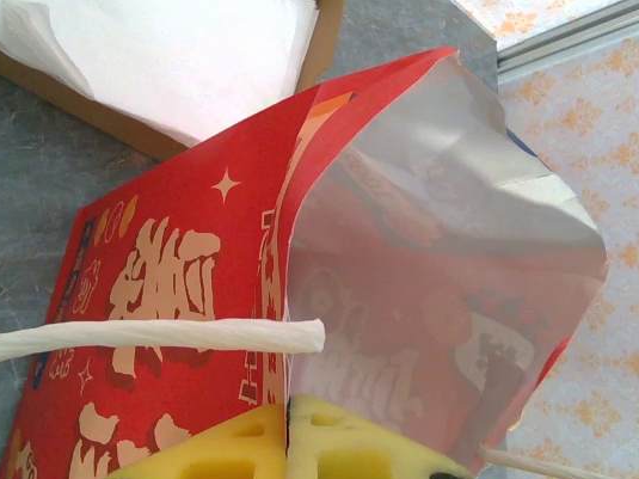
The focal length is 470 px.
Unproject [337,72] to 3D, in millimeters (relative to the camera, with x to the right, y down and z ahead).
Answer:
(18, -171, 486)

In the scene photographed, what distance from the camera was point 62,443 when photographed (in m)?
0.19

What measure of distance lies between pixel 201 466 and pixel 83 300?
7.32 inches

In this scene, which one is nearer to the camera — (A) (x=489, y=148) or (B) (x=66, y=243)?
(A) (x=489, y=148)

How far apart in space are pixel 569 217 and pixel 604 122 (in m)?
0.64

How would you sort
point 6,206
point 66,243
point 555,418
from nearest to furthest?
point 6,206 → point 66,243 → point 555,418

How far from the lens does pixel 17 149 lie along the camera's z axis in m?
0.27

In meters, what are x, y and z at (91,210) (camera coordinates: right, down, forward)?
(-0.134, -0.017, 0.268)

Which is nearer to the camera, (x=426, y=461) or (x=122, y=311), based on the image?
(x=426, y=461)

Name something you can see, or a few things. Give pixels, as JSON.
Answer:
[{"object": "white cord handle", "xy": [129, 341]}]

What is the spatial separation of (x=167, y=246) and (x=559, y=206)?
0.14 meters

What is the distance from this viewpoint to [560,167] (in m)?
0.74

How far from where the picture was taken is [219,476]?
7.0cm

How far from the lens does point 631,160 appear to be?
672 millimetres

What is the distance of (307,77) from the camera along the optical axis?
1.320 ft

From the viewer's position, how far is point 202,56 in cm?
33.0

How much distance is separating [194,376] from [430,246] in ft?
0.43

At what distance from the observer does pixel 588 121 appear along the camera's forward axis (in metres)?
0.72
